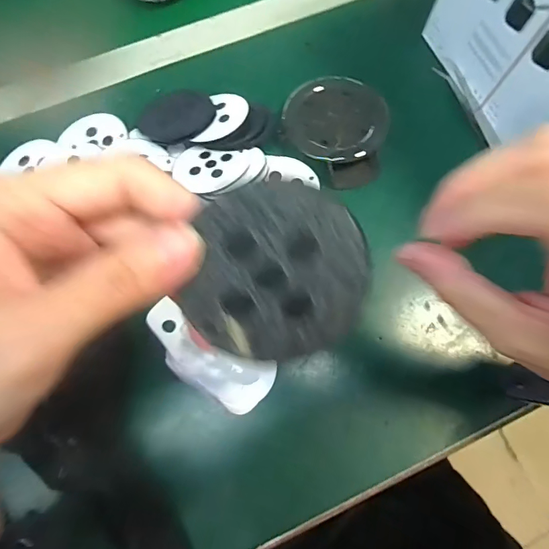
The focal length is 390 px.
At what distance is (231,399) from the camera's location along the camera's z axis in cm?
27.3

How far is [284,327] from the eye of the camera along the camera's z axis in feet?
0.422

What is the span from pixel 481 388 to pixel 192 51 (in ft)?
1.257

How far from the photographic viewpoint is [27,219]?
10.5 centimetres

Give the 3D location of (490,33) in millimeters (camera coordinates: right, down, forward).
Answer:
(170, -189, 303)

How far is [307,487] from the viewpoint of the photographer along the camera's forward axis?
0.286 meters

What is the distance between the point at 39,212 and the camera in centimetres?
10.6

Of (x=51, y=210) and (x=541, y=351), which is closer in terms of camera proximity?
(x=51, y=210)

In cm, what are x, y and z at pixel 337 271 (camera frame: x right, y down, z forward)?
(2.0, -0.1, 12.5)

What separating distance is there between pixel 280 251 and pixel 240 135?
0.229 meters

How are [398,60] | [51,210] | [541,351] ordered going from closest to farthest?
[51,210], [541,351], [398,60]

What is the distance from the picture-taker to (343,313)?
0.128m

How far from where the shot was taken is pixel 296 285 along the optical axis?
0.124 m

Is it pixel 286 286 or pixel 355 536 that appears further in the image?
pixel 355 536

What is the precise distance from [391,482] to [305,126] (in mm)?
287

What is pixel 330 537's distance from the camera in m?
0.361

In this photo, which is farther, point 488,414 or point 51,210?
point 488,414

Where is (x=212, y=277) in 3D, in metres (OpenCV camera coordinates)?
(-0.020, 0.001, 0.123)

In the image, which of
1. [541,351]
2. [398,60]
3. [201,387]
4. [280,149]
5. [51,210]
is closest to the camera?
[51,210]

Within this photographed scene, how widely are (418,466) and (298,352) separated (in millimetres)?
207

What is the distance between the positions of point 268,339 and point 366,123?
10.37 inches

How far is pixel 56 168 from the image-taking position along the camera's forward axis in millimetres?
105

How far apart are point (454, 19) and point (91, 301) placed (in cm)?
38.0
